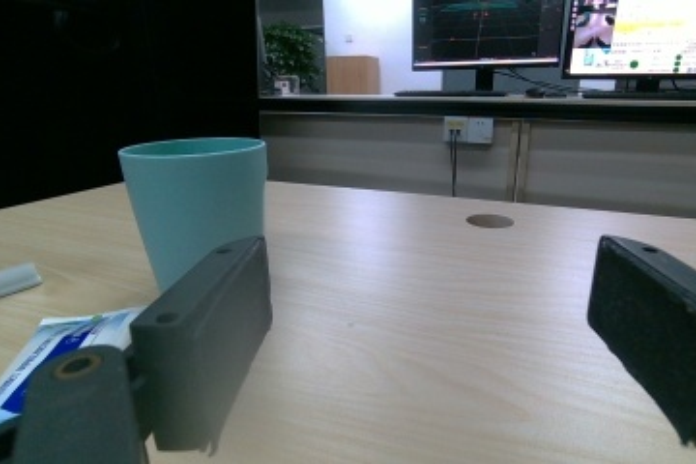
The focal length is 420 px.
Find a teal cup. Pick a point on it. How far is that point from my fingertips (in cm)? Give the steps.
Where the fingertips would meet: pixel (427, 256), depth ≈ 11.2 cm
Teal cup: pixel (194, 178), depth ≈ 23.1 cm
Forward = object depth − fingertip depth = 23.1 − 11.2 = 11.9 cm
Right of the fingertips ≈ -11.9 cm
Down from the fingertips ≈ -3.6 cm
Straight-line distance = √(forward² + right² + down²) = √(11.9² + (-11.9)² + (-3.6)²) = 17.2 cm
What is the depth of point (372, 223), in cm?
44.0
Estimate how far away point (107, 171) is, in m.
1.053
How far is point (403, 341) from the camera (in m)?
0.236
